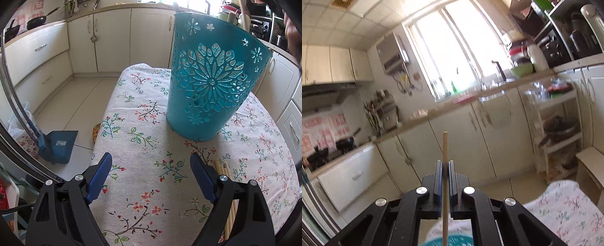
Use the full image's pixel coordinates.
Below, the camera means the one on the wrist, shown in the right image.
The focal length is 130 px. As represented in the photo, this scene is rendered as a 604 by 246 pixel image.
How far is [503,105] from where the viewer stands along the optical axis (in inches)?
30.72

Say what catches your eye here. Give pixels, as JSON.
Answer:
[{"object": "single wooden chopstick", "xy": [445, 152]}]

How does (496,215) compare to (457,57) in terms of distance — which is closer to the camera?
(496,215)

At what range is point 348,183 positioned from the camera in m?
0.743

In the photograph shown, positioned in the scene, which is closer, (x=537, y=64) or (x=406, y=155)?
(x=537, y=64)

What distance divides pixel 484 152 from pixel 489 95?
0.436 metres

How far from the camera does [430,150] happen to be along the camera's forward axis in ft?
3.639

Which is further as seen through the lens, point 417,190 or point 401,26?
point 401,26

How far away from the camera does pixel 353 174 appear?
82.7 centimetres

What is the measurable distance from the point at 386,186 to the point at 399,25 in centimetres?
221.2

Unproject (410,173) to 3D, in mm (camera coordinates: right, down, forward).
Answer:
(-434, 521, 1220)

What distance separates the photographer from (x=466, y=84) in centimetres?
149.0

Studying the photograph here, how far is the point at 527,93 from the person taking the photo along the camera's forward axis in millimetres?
684

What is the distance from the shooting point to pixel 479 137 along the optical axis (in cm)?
98.5

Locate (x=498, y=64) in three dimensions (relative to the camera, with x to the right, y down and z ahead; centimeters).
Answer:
(47.7, -61.8, 121.4)

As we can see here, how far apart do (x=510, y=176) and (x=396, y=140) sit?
110.7 centimetres

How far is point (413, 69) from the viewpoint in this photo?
1.549 metres

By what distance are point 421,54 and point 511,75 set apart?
114.7 centimetres
